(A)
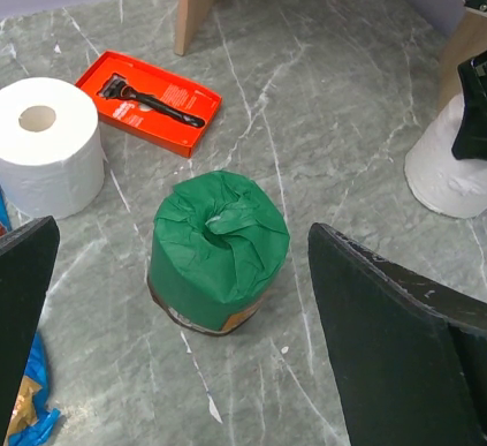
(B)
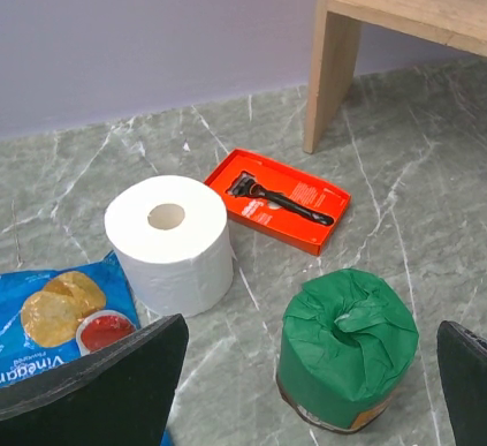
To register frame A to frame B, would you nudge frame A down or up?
down
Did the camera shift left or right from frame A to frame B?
left
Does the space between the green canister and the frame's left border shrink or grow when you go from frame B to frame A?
shrink
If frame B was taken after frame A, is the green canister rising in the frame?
no
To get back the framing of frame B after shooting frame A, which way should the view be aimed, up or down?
up
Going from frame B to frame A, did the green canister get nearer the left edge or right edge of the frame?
left edge
